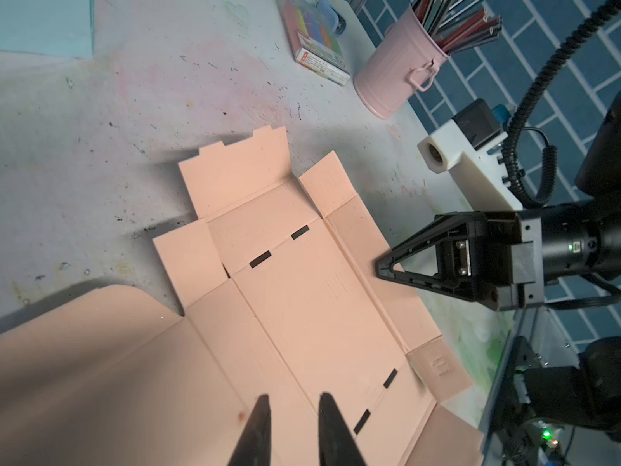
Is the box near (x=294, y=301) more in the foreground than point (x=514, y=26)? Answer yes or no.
yes
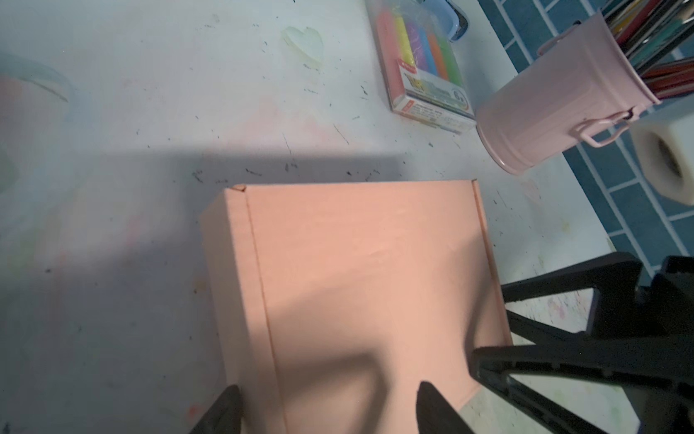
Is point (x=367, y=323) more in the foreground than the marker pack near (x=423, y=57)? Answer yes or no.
yes
